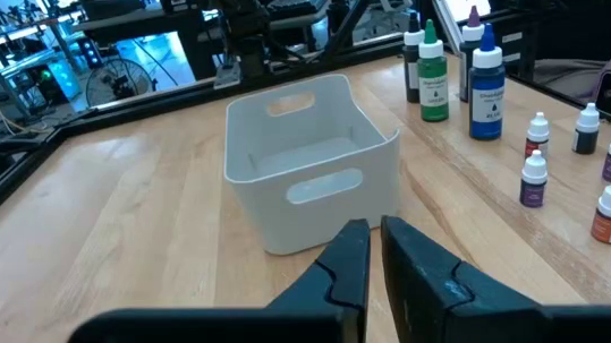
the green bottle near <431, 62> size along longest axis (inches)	4.7
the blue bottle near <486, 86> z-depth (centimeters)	37.6
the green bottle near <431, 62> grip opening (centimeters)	3.2
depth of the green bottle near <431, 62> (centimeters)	42.9
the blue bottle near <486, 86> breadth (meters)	0.033
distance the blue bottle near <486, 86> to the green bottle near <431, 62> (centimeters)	7.9
